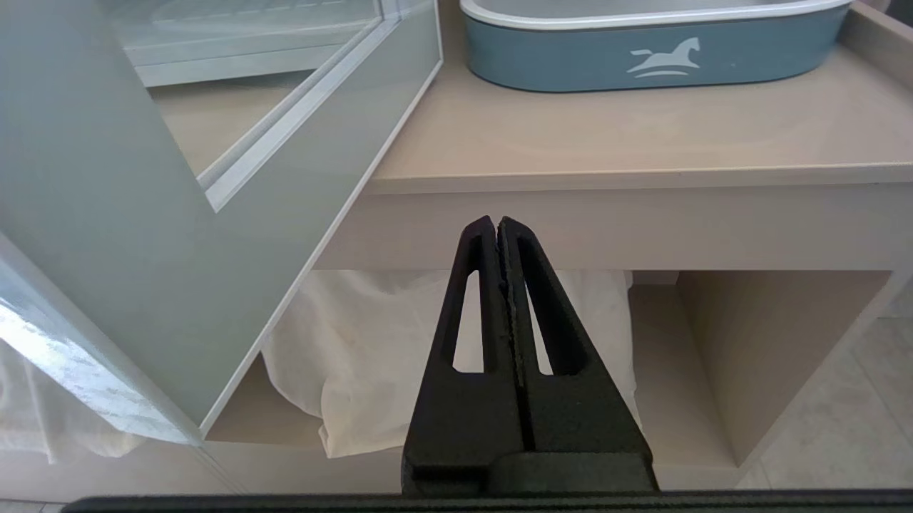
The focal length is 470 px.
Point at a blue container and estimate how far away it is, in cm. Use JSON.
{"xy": [550, 45], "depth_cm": 37.6}
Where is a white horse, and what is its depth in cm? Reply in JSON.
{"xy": [680, 58], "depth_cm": 37.3}
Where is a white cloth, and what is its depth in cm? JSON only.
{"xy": [347, 350], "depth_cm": 64.5}
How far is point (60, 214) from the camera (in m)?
0.118
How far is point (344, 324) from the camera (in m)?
0.619
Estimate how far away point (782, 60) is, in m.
0.375
